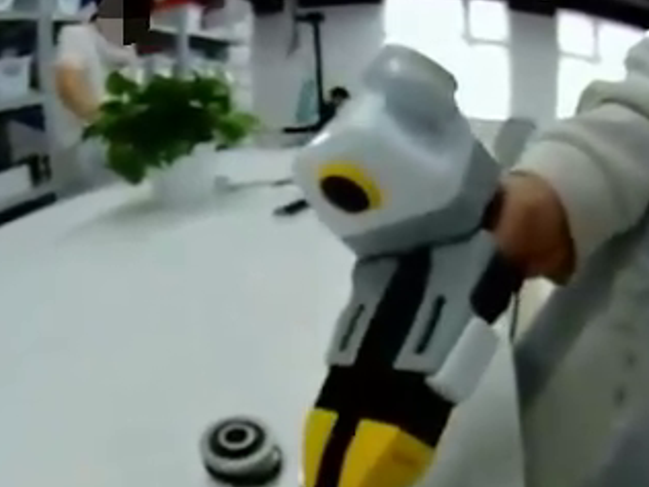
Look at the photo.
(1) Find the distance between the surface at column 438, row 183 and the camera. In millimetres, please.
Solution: 168 mm
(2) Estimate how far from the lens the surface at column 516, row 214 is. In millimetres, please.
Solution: 197 mm
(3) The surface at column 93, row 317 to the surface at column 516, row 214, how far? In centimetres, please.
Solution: 39.5 cm
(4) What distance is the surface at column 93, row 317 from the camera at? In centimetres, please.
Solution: 40.1 cm
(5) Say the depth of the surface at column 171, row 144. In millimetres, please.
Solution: 813 mm
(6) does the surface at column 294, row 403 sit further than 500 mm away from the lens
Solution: no
